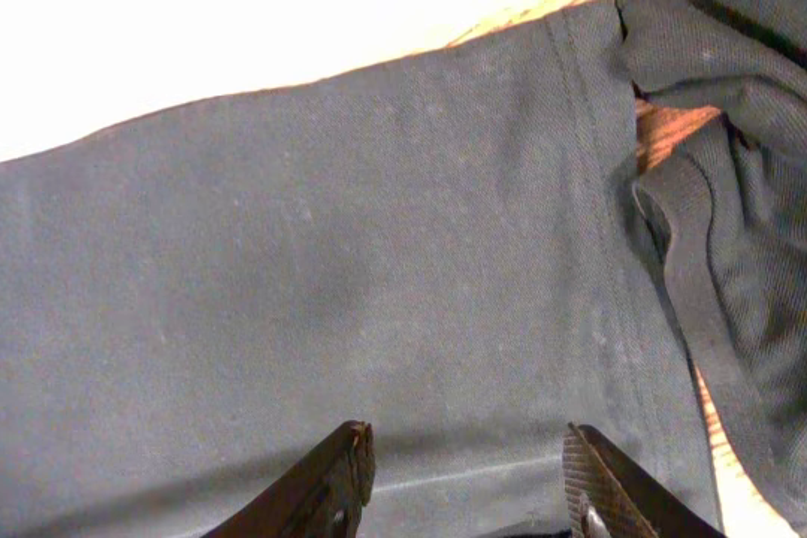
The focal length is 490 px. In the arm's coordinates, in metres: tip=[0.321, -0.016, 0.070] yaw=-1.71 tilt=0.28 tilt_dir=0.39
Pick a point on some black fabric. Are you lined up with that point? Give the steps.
Black fabric: pixel (798, 195)
Going straight down, the gripper lands at: (501, 323)
Offset right in the image ≈ 0.083 m
Offset up in the image ≈ 0.047 m
Image right, in the arm's axes = (cos(yaw), sin(yaw)) = (cos(-1.71), sin(-1.71)) = (-0.139, -0.990)
Image up, in the arm's axes = (-sin(yaw), cos(yaw)) = (0.990, -0.139)
Move = offset right × image right + offset up × image up = 0.083 × (-0.139, -0.990) + 0.047 × (0.990, -0.139) = (0.035, -0.089) m
Goal = tip + move = (0.321, -0.016) + (0.035, -0.089) = (0.356, -0.105) m
Distance to move = √(0.035² + (-0.089)²) = 0.096 m
Lined up (within 0.02 m)? 0.096 ≥ 0.02, so no
